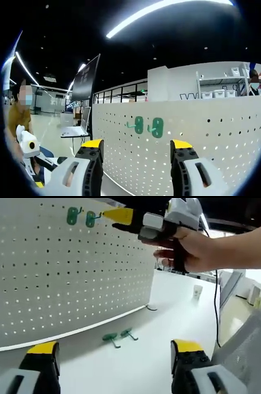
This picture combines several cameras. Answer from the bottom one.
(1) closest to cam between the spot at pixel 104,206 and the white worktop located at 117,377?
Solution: white worktop located at 117,377
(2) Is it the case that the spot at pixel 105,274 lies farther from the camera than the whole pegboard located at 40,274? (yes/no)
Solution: yes
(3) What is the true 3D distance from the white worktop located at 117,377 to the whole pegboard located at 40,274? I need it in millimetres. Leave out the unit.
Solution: 272
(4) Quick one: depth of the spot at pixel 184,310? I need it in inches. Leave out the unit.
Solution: 23.8
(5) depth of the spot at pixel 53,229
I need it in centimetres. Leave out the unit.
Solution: 20.6
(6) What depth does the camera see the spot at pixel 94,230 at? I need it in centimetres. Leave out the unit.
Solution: 28.4
